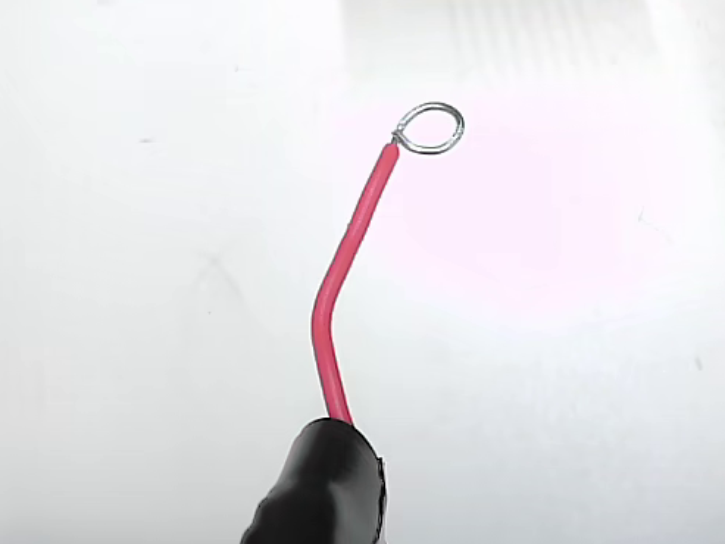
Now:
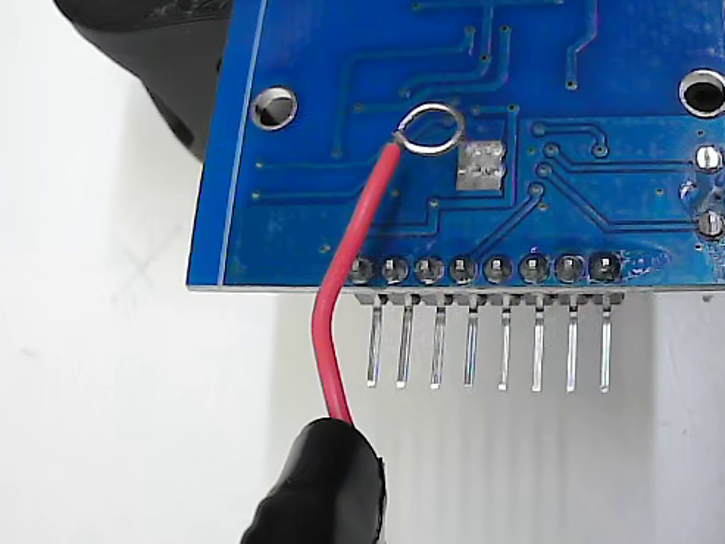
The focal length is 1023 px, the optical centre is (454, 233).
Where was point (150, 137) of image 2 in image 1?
out of view
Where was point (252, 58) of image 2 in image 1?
out of view
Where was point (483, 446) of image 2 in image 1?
[519, 11]
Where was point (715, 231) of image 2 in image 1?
out of view
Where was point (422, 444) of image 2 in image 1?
[474, 13]
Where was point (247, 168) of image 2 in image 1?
out of view
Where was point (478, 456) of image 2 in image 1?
[518, 17]
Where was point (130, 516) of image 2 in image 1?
[223, 98]
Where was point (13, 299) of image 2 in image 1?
out of view
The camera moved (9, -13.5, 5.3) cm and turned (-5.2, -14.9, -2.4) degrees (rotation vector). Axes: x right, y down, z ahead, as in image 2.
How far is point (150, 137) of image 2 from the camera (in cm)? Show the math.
Match in image 1: out of view, so can't triangulate
Estimated depth ≈ 26.7 cm
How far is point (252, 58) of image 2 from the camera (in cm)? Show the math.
Match in image 1: out of view, so can't triangulate
Estimated depth ≈ 17.4 cm
